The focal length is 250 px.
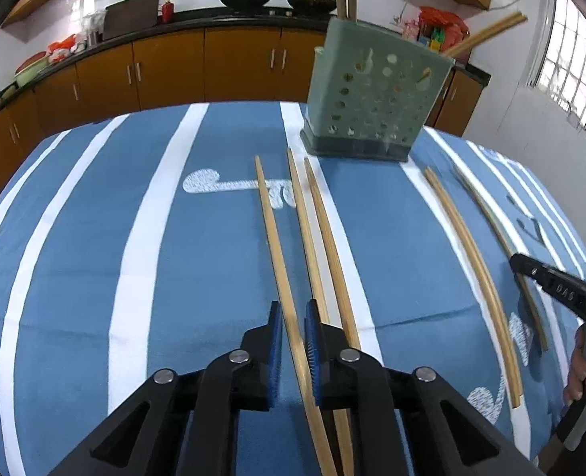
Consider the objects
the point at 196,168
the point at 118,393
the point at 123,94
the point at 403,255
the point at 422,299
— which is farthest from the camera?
the point at 123,94

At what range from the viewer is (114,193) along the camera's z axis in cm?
18.0

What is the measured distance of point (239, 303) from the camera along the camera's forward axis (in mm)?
136

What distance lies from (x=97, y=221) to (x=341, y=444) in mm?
231

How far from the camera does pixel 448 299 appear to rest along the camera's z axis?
0.154 metres

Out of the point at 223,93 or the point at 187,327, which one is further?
the point at 223,93

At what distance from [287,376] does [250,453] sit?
0.047 m

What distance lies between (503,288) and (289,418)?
218 mm

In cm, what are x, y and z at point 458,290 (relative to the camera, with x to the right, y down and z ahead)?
(13.1, 4.1, 16.0)

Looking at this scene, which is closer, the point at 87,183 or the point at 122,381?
the point at 122,381

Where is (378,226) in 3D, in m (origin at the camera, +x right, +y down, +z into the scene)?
(0.069, -0.010, 0.191)

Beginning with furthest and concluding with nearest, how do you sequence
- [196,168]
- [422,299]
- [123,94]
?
[123,94], [196,168], [422,299]

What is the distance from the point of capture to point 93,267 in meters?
0.133

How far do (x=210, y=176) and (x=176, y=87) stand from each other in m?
1.230

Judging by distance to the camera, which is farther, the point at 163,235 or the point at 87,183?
the point at 87,183

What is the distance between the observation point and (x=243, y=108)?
12.01 inches

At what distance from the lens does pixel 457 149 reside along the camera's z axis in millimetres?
356

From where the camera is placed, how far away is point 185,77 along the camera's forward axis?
0.991m

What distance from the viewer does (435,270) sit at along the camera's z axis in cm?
17.0

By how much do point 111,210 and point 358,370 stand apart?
211mm

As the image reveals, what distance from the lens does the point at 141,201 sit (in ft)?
0.580

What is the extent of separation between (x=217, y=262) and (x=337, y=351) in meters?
0.099

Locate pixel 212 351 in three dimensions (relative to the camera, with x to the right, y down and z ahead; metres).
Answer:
(-0.043, 0.060, 0.116)
